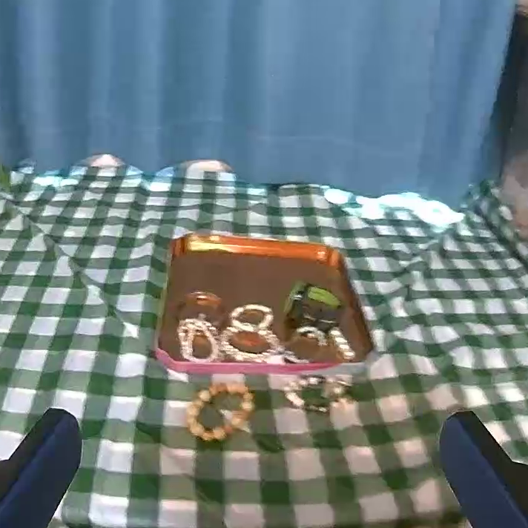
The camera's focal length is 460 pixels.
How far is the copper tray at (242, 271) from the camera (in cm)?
60.3
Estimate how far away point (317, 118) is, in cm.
75.7
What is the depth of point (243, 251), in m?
0.679
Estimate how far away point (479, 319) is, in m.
0.599
